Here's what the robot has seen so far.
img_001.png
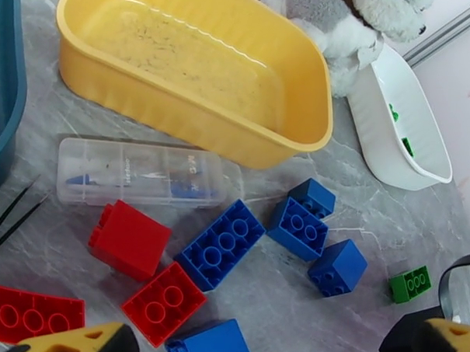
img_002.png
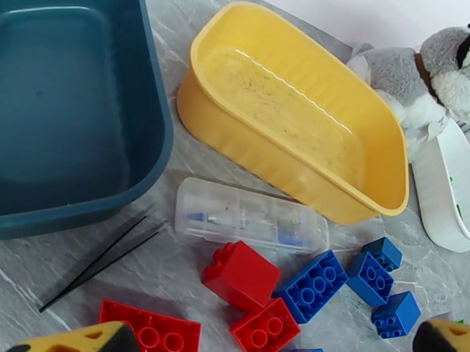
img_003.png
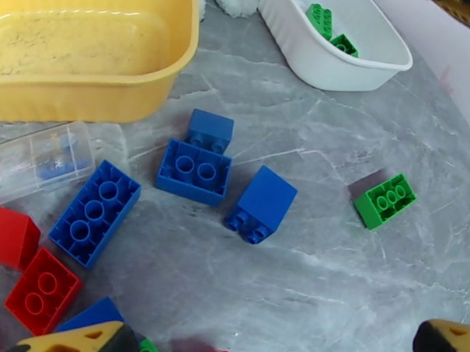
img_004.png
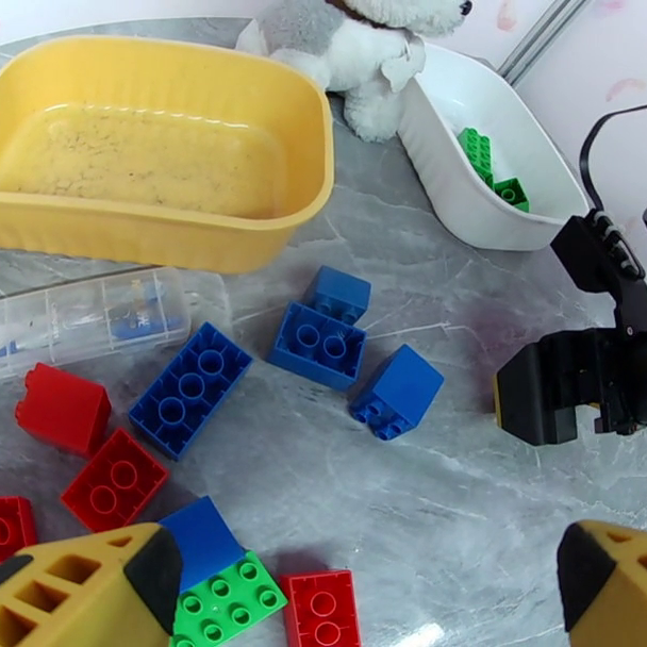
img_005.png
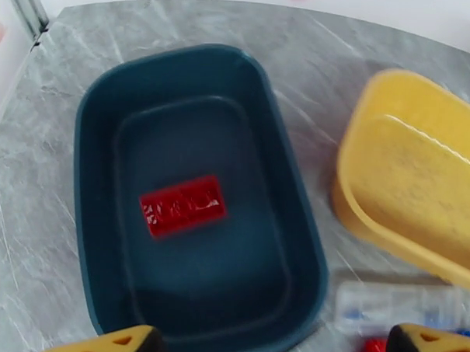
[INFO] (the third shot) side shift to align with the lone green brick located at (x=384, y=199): Right by 9.6 cm.
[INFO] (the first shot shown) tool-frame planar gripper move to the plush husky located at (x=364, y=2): Right by 8.7 cm, up by 11.6 cm.
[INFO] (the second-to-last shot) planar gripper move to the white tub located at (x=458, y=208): Right by 6.6 cm, up by 1.7 cm.
